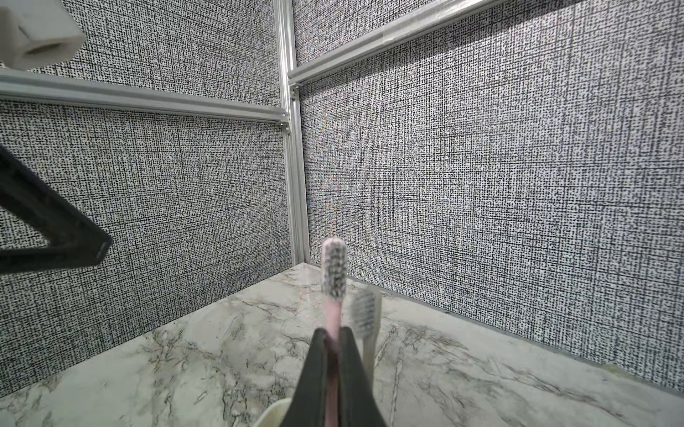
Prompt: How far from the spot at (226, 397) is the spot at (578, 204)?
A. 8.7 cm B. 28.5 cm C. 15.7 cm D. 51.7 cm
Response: D

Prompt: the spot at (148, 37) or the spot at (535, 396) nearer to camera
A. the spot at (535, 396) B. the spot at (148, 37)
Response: A

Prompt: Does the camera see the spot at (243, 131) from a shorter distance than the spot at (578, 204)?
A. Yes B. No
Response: B

